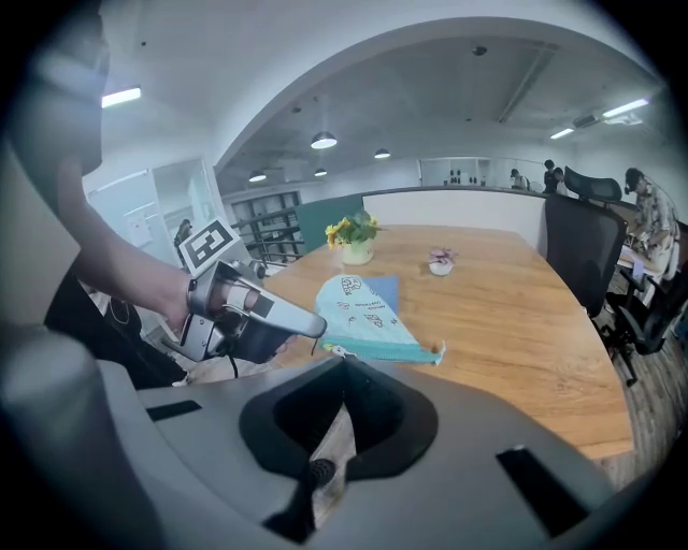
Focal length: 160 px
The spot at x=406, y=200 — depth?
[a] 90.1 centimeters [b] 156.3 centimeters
[a]
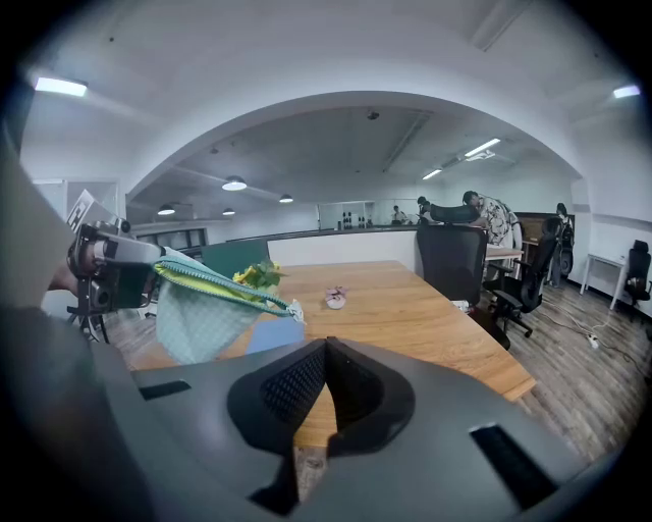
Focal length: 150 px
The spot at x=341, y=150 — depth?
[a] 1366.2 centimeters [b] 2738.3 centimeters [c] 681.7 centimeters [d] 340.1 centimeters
[d]
